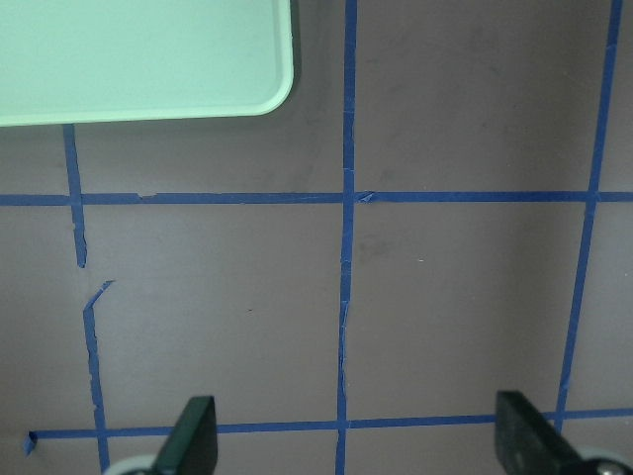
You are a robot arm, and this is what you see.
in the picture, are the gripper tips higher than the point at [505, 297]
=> No
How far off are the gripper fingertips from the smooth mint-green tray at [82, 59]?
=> Approximately 36.3 centimeters
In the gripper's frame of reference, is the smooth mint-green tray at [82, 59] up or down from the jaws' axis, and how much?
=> Up 18.2 centimeters
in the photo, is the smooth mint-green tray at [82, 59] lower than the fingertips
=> No
